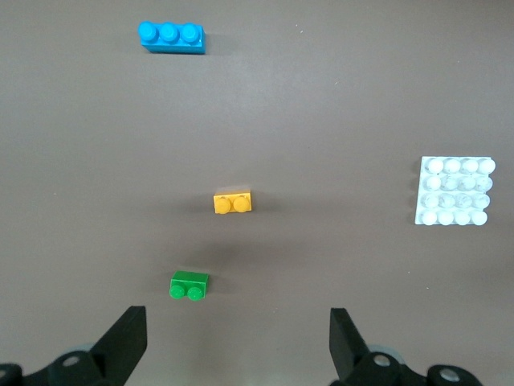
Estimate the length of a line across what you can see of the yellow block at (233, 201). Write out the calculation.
Physical size ≈ 6.2 cm
Opposite edges: (213, 203), (250, 200)
Size in pixels = √((250 - 213)² + (203 - 200)²) = 37 px
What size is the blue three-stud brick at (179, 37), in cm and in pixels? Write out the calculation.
Physical size ≈ 9.6 cm
Opposite edges: (139, 36), (204, 39)
Size in pixels = √((204 - 139)² + (39 - 36)²) = 65 px
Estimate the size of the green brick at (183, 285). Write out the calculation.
Physical size ≈ 6.5 cm
Opposite edges: (170, 284), (207, 287)
Size in pixels = √((207 - 170)² + (287 - 284)²) = 37 px
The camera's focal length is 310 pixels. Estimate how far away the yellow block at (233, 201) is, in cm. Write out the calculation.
Distance = focal length · physical size / size in pixels = 310 · 6.2 / 37 = 51.9 cm
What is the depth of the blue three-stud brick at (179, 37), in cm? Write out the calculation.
Distance = focal length · physical size / size in pixels = 310 · 9.6 / 65 = 45.8 cm
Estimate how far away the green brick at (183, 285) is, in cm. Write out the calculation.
Distance = focal length · physical size / size in pixels = 310 · 6.5 / 37 = 54.5 cm
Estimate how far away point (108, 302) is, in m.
0.597
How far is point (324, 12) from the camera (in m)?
0.511
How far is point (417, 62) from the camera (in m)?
0.531
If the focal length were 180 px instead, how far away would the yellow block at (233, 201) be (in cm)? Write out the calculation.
Distance = focal length · physical size / size in pixels = 180 · 6.2 / 37 = 30.2 cm
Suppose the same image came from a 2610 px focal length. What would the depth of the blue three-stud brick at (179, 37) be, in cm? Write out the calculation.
Distance = focal length · physical size / size in pixels = 2610 · 9.6 / 65 = 385.5 cm
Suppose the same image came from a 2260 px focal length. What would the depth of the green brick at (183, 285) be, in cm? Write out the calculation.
Distance = focal length · physical size / size in pixels = 2260 · 6.5 / 37 = 397.0 cm
